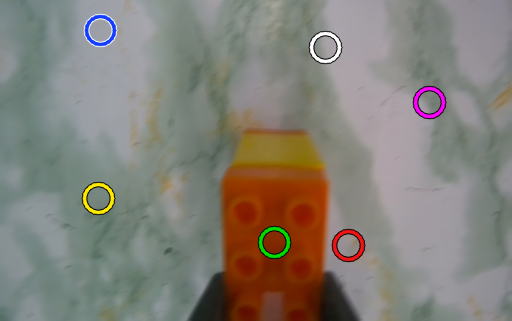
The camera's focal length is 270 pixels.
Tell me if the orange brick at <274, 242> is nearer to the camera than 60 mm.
no

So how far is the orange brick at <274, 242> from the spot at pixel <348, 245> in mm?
about 86 mm

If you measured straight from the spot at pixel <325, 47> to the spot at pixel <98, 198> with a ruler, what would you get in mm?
about 136 mm

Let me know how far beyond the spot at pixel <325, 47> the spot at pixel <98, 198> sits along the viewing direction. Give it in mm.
about 26 mm

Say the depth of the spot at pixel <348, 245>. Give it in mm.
about 154 mm

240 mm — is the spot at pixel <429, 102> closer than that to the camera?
yes

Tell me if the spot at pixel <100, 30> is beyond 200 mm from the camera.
no

